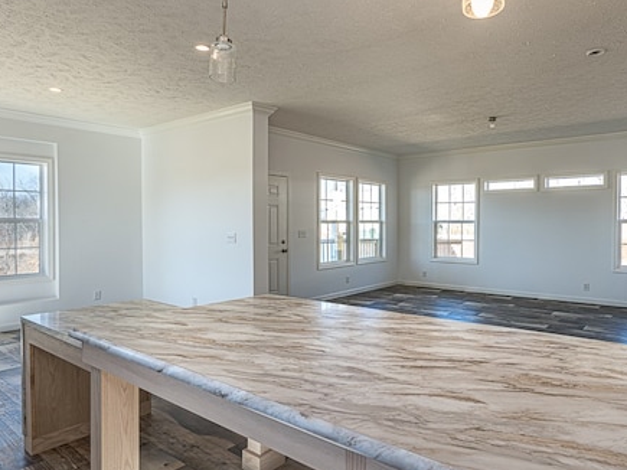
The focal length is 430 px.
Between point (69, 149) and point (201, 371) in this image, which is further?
point (69, 149)

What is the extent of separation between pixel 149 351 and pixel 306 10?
2178 millimetres

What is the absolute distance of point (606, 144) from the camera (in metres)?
6.01

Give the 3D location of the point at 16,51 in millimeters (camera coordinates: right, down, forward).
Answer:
(-2175, -1362, 3466)

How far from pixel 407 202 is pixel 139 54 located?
583cm

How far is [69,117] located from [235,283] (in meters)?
2.87

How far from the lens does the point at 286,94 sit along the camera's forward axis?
4.39 m

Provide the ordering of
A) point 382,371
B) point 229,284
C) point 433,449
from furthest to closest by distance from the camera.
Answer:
point 229,284
point 382,371
point 433,449

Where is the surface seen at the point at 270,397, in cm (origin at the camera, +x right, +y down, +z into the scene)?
(-9, 36, 98)

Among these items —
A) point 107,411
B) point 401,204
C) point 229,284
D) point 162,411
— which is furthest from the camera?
point 401,204

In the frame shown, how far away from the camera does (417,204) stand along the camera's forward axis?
321 inches

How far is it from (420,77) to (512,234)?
4205 mm

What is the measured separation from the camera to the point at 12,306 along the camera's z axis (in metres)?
5.40

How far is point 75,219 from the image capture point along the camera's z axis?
5.76 meters

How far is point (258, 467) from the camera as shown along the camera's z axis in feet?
7.47

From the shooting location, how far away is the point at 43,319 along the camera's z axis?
251 cm

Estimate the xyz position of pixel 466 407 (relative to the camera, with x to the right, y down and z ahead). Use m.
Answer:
(0.32, 0.36, 0.88)

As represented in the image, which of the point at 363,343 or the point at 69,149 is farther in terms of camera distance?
the point at 69,149

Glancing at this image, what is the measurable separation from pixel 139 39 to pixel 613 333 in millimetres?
5359

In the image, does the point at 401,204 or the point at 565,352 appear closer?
the point at 565,352

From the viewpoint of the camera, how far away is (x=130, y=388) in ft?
5.68

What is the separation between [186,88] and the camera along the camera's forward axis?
14.1 feet

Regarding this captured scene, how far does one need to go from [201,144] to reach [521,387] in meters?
5.08
